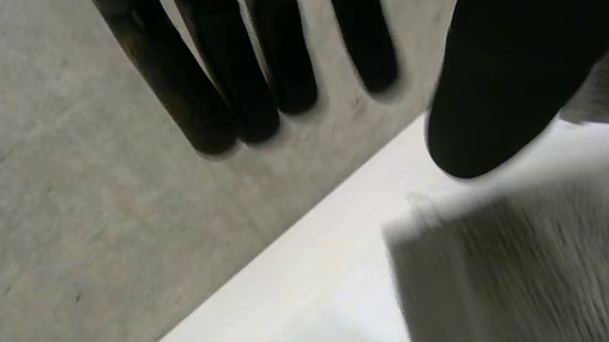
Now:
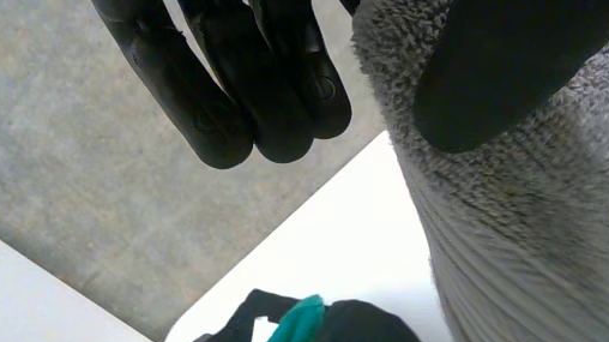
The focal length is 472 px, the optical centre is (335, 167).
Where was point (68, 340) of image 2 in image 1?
out of view
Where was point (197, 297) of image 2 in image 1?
out of view
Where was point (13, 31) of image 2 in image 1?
out of view
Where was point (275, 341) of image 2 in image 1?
out of view
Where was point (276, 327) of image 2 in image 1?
out of view
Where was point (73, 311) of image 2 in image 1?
out of view
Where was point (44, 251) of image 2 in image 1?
out of view
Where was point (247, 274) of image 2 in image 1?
out of view
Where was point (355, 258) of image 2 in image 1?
out of view
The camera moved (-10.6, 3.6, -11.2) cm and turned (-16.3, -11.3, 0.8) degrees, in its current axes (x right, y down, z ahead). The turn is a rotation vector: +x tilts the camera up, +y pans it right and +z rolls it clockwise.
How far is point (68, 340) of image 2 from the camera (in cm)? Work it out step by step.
Same point in image 1: out of view, so can't triangulate
Depth by eye ≈ 59.0 cm
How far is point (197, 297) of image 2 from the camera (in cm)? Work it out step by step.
Same point in image 1: out of view, so can't triangulate
Depth by eye ≈ 73.4 cm
